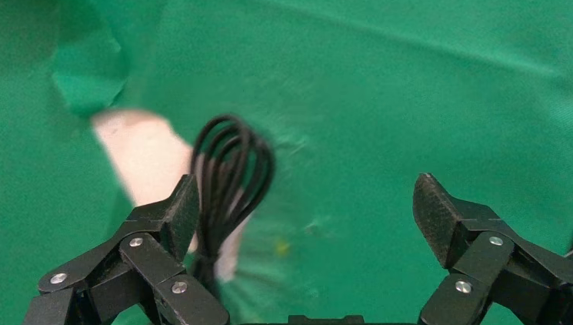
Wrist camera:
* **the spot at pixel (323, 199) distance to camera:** 10.5 in
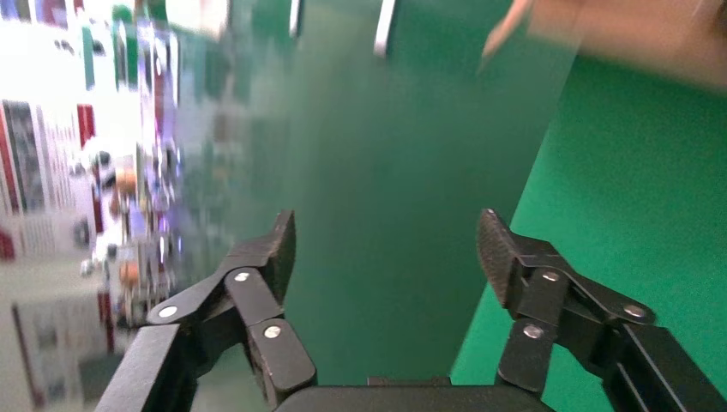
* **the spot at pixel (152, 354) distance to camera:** 3.4 in
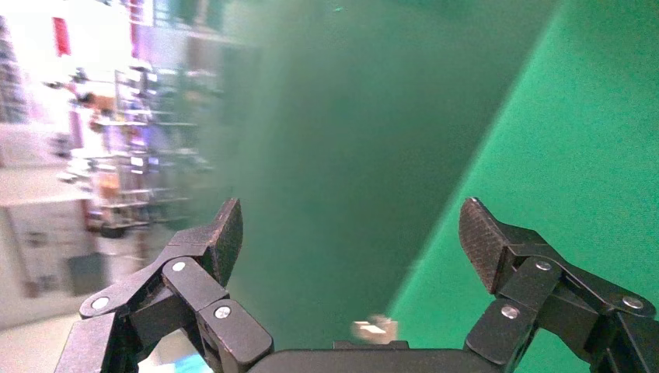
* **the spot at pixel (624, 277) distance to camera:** 8.5 in
